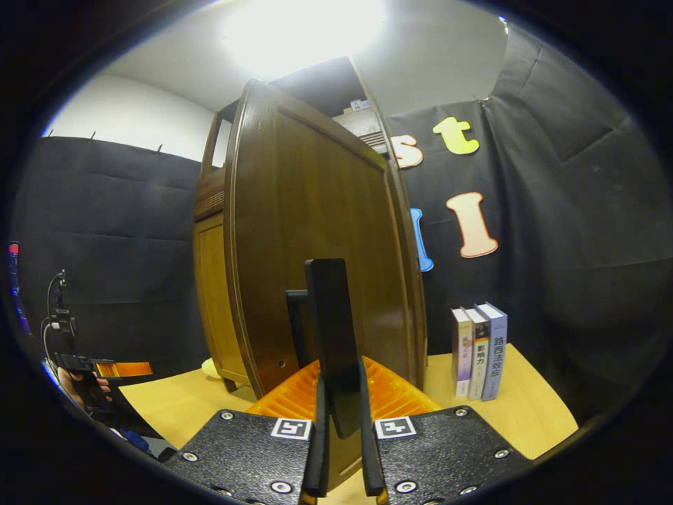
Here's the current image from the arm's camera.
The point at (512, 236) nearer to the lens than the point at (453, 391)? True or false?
False
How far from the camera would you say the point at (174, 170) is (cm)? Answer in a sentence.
The depth of the point at (174, 170) is 108 cm.
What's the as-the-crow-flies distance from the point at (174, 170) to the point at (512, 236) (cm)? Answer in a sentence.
The 3D distance between the point at (174, 170) and the point at (512, 236) comes to 186 cm.
